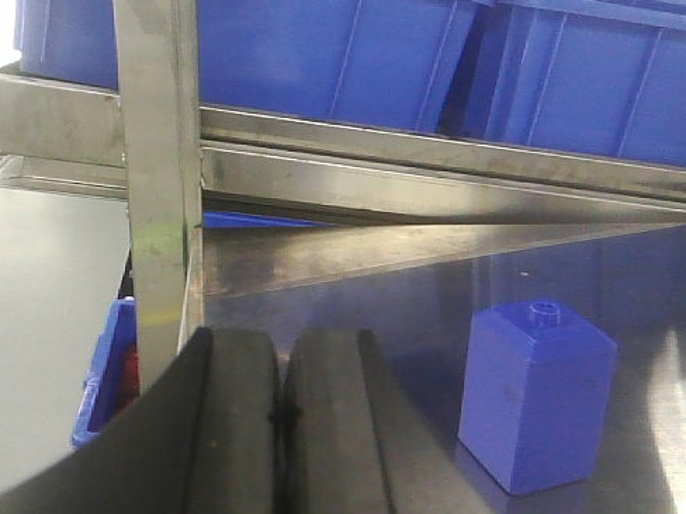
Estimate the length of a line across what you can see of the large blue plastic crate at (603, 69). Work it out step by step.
Actual span ≈ 14.4 cm
Endpoints: (592, 153), (613, 4)
Span in the image = √((613 - 592)² + (153 - 4)²) = 150 px
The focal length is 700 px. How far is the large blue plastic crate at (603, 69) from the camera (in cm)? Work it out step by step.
Depth = focal length · actual span / span in the image = 700 · 14.4 / 150 = 67.2 cm
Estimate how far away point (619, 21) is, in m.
0.662
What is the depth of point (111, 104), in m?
0.611
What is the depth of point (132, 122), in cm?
56.4
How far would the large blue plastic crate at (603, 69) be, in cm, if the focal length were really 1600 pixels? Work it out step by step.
Depth = focal length · actual span / span in the image = 1600 · 14.4 / 150 = 153.6 cm
